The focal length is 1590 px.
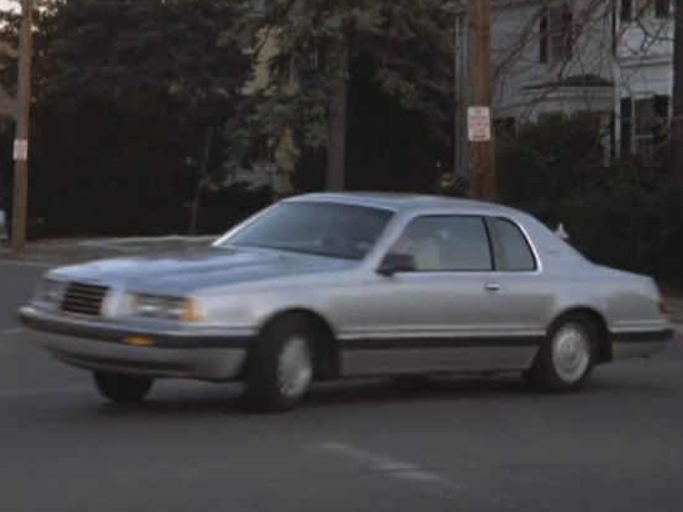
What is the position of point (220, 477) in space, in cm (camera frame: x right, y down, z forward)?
(-67, 122, 873)

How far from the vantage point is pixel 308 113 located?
41.1 meters

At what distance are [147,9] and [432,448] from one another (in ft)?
118

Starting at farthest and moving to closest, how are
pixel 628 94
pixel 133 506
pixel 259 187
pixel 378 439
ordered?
pixel 259 187
pixel 628 94
pixel 378 439
pixel 133 506

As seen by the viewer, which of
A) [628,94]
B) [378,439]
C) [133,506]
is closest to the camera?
[133,506]

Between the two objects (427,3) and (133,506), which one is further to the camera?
(427,3)

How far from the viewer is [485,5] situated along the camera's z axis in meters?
23.7

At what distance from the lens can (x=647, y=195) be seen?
26940 millimetres

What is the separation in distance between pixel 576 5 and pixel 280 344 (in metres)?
24.9

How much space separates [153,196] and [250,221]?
111 ft

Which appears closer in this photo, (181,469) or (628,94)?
(181,469)

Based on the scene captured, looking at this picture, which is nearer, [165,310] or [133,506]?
[133,506]

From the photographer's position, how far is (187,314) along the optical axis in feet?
34.0

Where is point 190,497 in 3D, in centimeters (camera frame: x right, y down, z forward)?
(-78, 124, 819)

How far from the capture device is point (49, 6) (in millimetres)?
48510

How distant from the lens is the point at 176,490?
836 centimetres

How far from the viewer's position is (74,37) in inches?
1782

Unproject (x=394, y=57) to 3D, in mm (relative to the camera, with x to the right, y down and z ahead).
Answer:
(1392, -5192, 41401)

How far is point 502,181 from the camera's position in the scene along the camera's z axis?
1301 inches

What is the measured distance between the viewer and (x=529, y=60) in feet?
127

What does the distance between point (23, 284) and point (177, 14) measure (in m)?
19.5

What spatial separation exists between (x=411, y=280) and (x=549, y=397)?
169 cm

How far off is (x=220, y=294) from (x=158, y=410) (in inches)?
48.3
